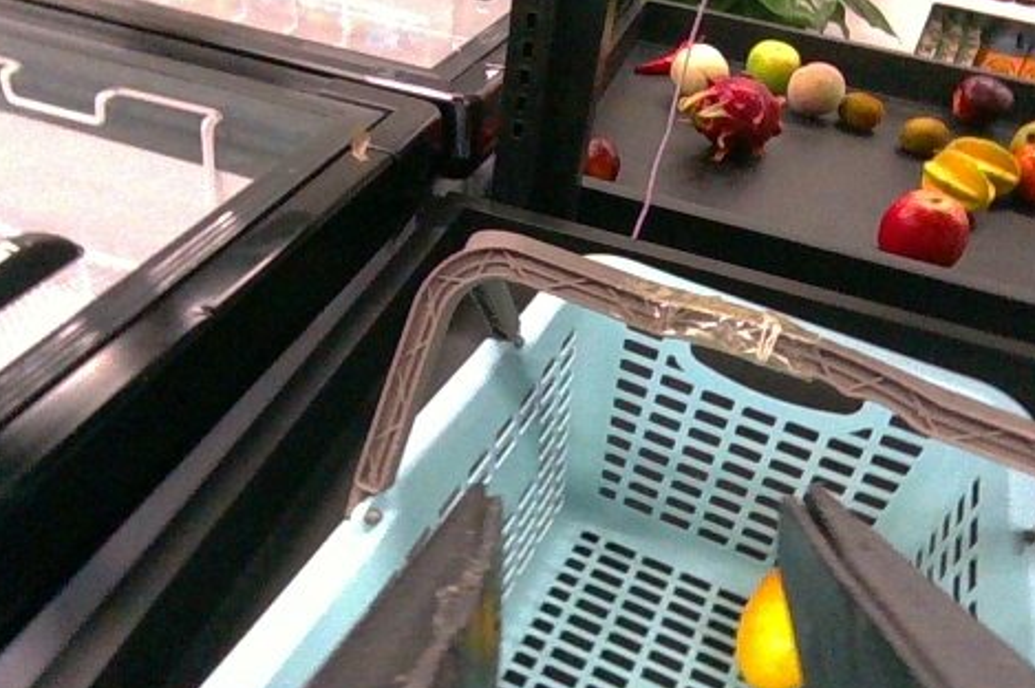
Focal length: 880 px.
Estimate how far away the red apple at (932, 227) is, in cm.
95.3
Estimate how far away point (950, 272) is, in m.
0.884
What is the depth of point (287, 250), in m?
0.601
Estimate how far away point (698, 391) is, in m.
0.553
